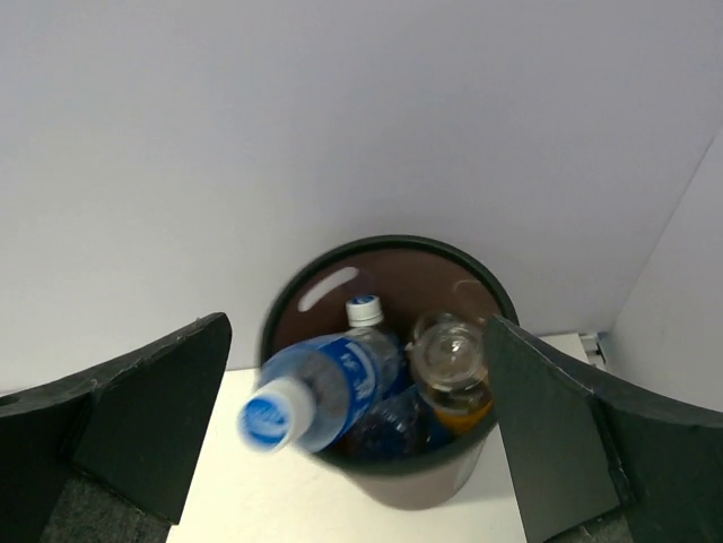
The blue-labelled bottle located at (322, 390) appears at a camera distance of 23 cm.
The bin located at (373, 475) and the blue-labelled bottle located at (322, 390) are 8 cm apart.
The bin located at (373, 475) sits 27 cm from the camera.
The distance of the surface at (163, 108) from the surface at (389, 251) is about 20 cm.
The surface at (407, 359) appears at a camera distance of 39 cm.
